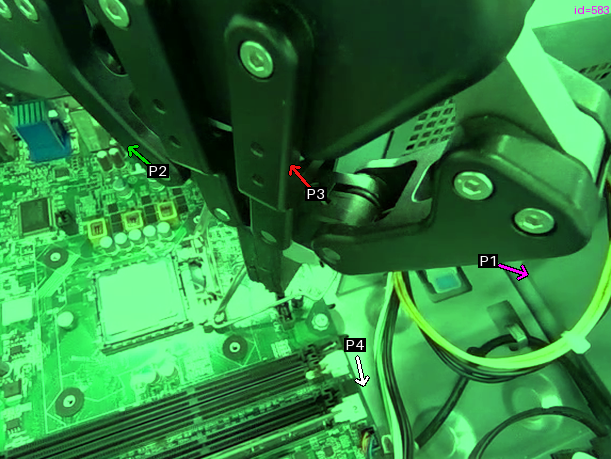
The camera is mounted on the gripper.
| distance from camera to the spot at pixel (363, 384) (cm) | 20 |
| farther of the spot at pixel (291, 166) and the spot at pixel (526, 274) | spot at pixel (526, 274) |
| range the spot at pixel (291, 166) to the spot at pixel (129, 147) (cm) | 5 |
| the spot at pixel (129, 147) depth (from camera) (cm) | 11 |
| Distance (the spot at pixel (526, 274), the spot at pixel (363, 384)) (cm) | 11 |
